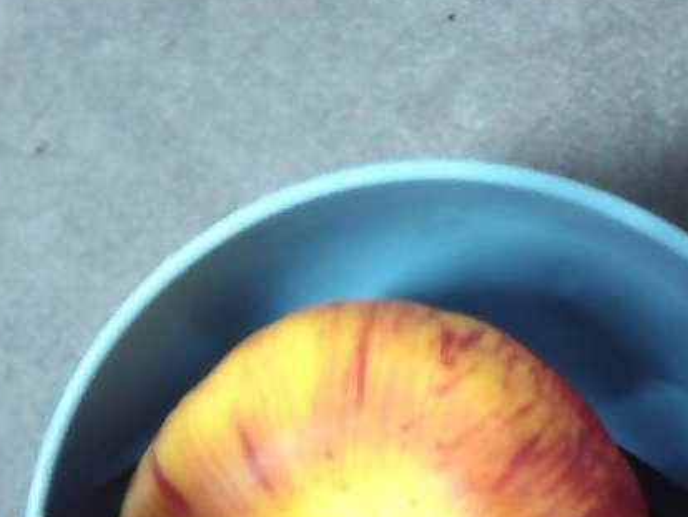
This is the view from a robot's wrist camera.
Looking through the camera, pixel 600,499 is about 84 mm away.
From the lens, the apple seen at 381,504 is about 84 mm away.
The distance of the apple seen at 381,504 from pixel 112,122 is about 126 mm.
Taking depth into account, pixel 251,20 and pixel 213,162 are 33 mm apart.
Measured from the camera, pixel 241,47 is 173 mm away.
